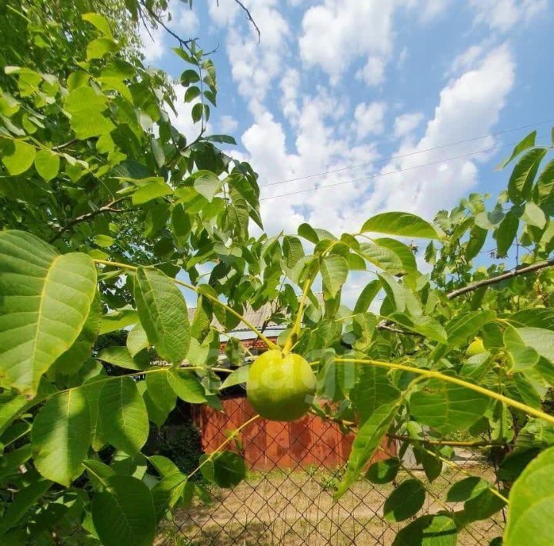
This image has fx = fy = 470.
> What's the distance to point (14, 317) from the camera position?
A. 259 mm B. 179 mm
A
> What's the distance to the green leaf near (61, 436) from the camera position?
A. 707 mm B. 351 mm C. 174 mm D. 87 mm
B
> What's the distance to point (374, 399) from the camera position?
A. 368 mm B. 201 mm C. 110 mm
A
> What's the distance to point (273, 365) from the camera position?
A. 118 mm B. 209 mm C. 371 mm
C
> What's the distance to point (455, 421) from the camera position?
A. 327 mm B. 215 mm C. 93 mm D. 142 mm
A
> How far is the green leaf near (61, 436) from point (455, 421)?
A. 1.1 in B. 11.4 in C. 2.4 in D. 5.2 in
B
